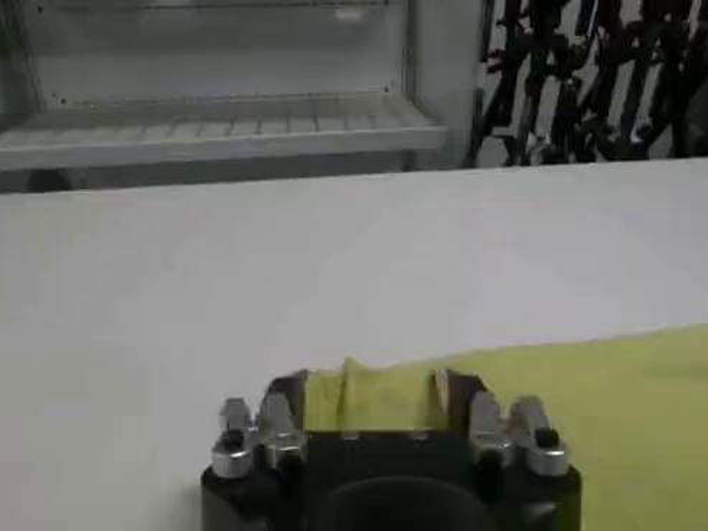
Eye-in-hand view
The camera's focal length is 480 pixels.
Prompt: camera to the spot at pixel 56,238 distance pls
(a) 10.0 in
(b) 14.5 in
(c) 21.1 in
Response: b

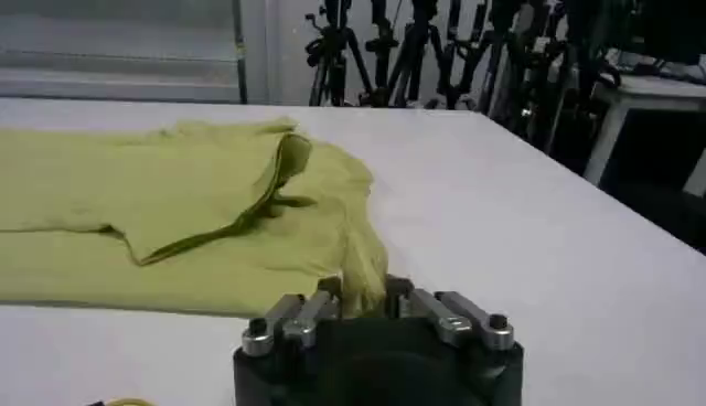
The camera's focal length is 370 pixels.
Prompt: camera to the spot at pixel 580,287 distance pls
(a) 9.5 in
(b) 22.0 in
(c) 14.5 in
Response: a

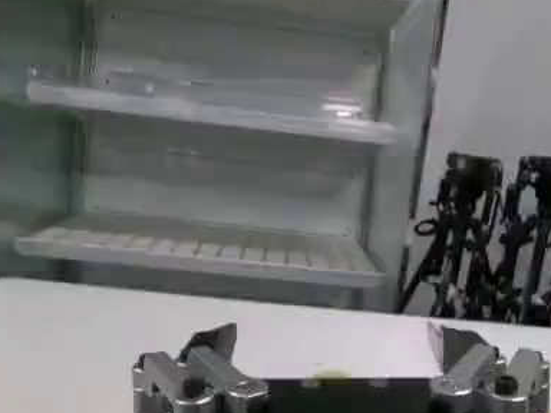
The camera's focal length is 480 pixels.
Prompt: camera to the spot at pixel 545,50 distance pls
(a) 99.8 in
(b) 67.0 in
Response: b

